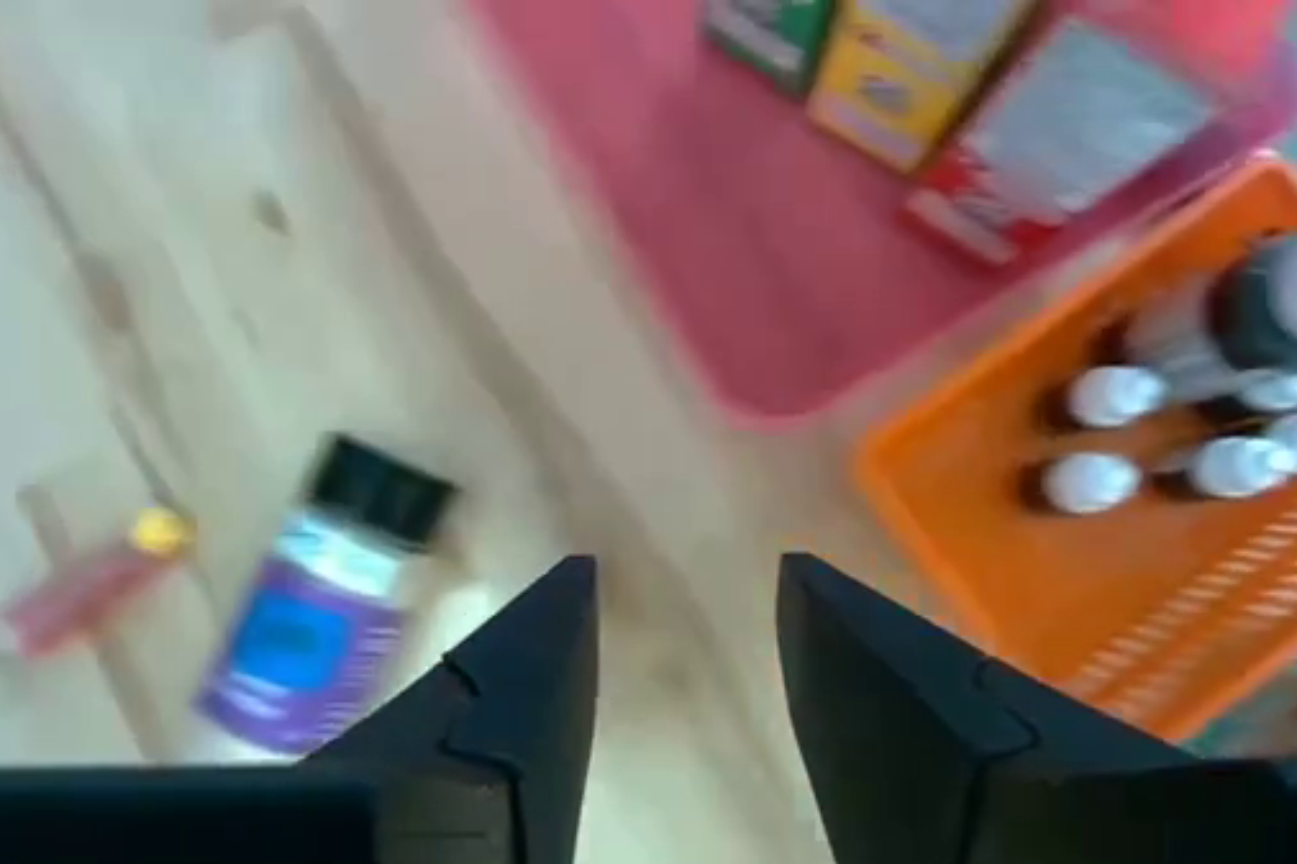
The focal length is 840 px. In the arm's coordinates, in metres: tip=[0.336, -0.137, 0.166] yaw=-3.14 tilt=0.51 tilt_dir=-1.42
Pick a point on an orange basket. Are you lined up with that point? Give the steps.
Orange basket: pixel (1157, 601)
Spot straight below the gripper: (701, 586)
Error right in the image: about 0.149 m
Error up in the image: about -0.003 m
Image right, in the arm's axes = (cos(yaw), sin(yaw)) = (cos(-3.14), sin(-3.14)) = (-1.000, -0.002)
Image up, in the arm's axes = (-sin(yaw), cos(yaw)) = (0.002, -1.000)
Move = error right * image right + error up * image up = 0.149 * (-1.000, -0.002) + (-0.003) * (0.002, -1.000) = (-0.149, 0.003) m
New position = tip + move = (0.336, -0.137) + (-0.149, 0.003) = (0.187, -0.134) m
Distance to move = sqrt((-0.149)^2 + 0.003^2) = 0.149 m
Lined up (within 0.02 m)? 0.149 >= 0.02, so no
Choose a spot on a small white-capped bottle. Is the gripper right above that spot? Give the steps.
Small white-capped bottle: pixel (1241, 465)
Spot straight below the gripper: (701, 586)
Error right in the image: about 0.155 m
Error up in the image: about 0.036 m
Image right, in the arm's axes = (cos(yaw), sin(yaw)) = (cos(-3.14), sin(-3.14)) = (-1.000, -0.002)
Image up, in the arm's axes = (-sin(yaw), cos(yaw)) = (0.002, -1.000)
Move = error right * image right + error up * image up = 0.155 * (-1.000, -0.002) + 0.036 * (0.002, -1.000) = (-0.155, -0.036) m
New position = tip + move = (0.336, -0.137) + (-0.155, -0.036) = (0.181, -0.173) m
Distance to move = sqrt((-0.155)^2 + (-0.036)^2) = 0.159 m
Lined up (within 0.02 m)? 0.159 >= 0.02, so no
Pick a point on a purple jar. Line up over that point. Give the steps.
Purple jar: pixel (290, 680)
Spot straight below the gripper: (701, 586)
Error right in the image: about -0.118 m
Error up in the image: about -0.027 m
Image right, in the arm's axes = (cos(yaw), sin(yaw)) = (cos(-3.14), sin(-3.14)) = (-1.000, -0.002)
Image up, in the arm's axes = (-sin(yaw), cos(yaw)) = (0.002, -1.000)
Move = error right * image right + error up * image up = -0.118 * (-1.000, -0.002) + (-0.027) * (0.002, -1.000) = (0.118, 0.027) m
New position = tip + move = (0.336, -0.137) + (0.118, 0.027) = (0.454, -0.110) m
Distance to move = sqrt(0.118^2 + 0.027^2) = 0.121 m
Lined up before the move (within 0.02 m)? 0.121 >= 0.02, so no
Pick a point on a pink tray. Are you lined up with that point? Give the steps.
Pink tray: pixel (803, 290)
Spot straight below the gripper: (701, 586)
Error right in the image: about 0.036 m
Error up in the image: about 0.103 m
Image right, in the arm's axes = (cos(yaw), sin(yaw)) = (cos(-3.14), sin(-3.14)) = (-1.000, -0.002)
Image up, in the arm's axes = (-sin(yaw), cos(yaw)) = (0.002, -1.000)
Move = error right * image right + error up * image up = 0.036 * (-1.000, -0.002) + 0.103 * (0.002, -1.000) = (-0.036, -0.103) m
New position = tip + move = (0.336, -0.137) + (-0.036, -0.103) = (0.300, -0.240) m
Distance to move = sqrt((-0.036)^2 + (-0.103)^2) = 0.109 m
Lined up (within 0.02 m)? 0.109 >= 0.02, so no
